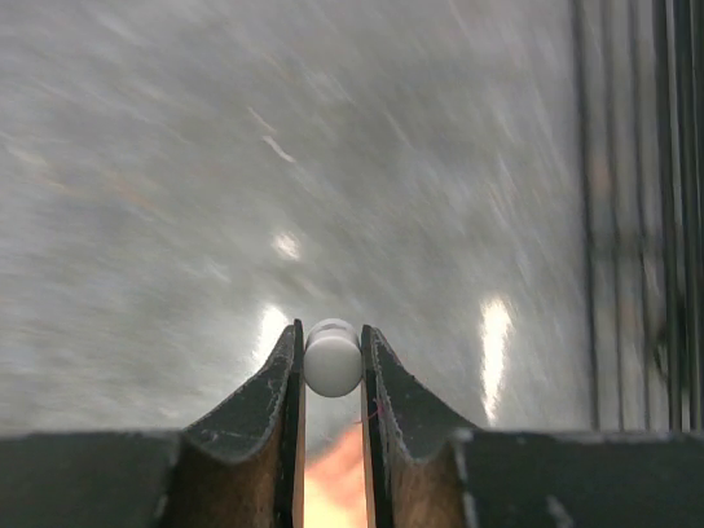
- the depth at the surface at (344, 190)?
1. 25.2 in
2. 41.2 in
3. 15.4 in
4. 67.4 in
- 3.
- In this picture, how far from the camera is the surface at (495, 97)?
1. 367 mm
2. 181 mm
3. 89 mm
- 1.
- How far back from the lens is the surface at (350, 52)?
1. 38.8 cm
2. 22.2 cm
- 1.
